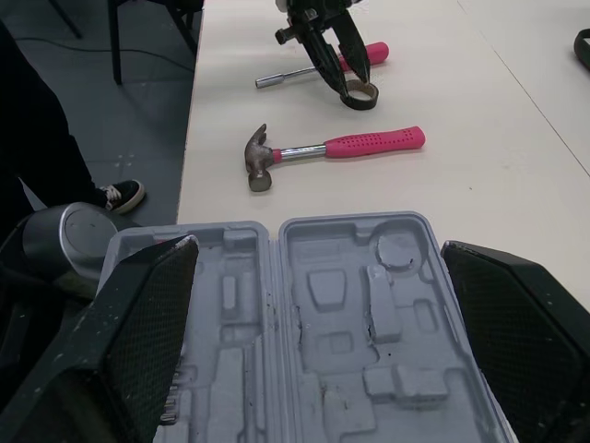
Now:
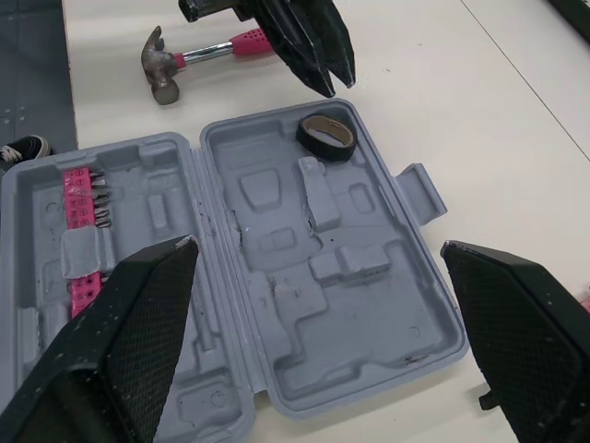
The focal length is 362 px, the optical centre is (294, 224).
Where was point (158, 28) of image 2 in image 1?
[264, 125]
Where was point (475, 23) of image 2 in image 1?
[564, 149]
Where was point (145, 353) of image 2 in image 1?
on the gripper
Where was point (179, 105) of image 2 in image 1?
[269, 194]
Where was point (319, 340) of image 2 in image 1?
out of view
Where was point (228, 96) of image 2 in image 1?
[310, 192]
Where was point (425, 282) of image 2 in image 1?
[485, 424]
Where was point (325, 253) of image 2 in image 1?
[381, 367]
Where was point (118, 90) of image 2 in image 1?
[216, 173]
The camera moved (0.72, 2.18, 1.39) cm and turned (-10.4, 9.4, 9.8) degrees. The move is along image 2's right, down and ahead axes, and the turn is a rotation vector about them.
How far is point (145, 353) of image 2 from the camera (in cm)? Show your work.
Same point in image 1: it moves with the camera, so can't triangulate
Depth by eye ≈ 6.6 cm
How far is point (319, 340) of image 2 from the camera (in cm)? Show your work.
Same point in image 1: out of view, so can't triangulate
Depth by eye ≈ 21.6 cm
